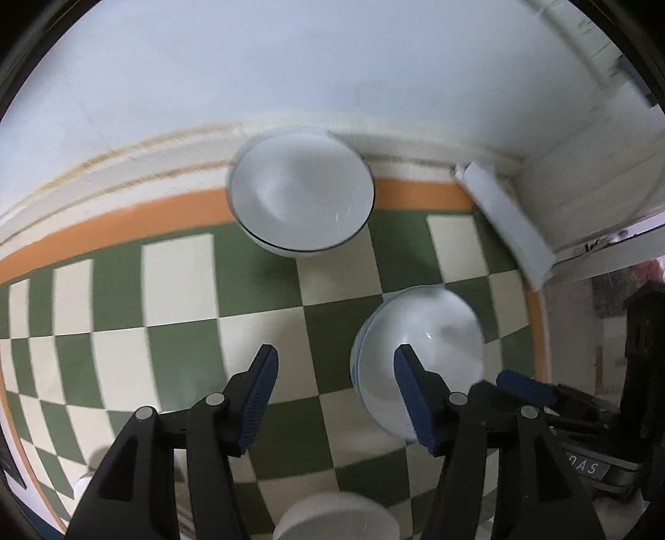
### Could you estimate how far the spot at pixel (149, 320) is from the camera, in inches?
About 7.4 inches

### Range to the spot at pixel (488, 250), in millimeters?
About 290 millimeters

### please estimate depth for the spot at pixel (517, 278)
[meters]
About 0.296 meters

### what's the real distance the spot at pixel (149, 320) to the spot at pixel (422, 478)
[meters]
About 0.330 meters

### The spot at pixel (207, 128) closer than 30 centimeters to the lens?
Yes

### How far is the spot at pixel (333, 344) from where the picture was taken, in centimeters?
About 22.4 centimeters

